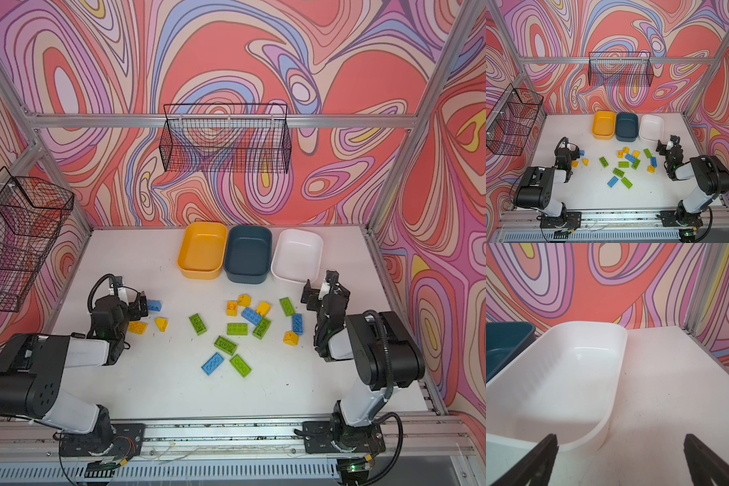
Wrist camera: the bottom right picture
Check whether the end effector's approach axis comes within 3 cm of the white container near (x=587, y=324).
no
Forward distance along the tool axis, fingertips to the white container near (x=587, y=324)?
Approximately 10 in.
